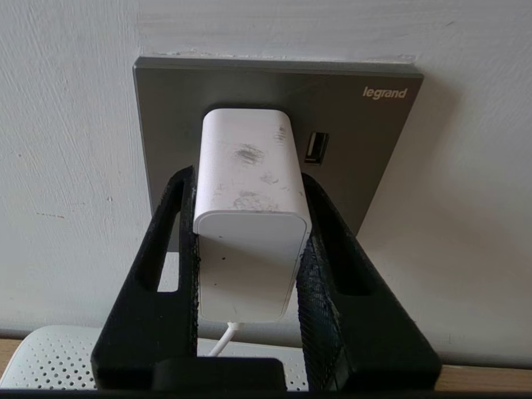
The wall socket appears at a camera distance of 12 cm.
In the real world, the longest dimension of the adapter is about 7 cm.
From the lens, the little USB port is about 13 cm away.
